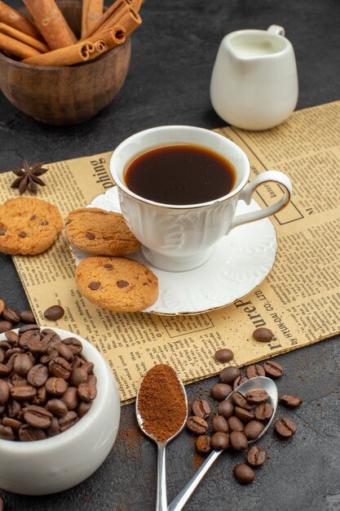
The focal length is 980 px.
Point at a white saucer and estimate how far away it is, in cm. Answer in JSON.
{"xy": [215, 273], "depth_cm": 65.1}
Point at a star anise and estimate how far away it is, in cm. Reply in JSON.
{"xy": [28, 177], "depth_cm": 72.7}
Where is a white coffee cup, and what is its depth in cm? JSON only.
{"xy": [188, 220], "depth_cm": 61.2}
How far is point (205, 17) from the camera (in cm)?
92.9
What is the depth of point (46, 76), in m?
0.730
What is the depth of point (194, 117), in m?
0.817
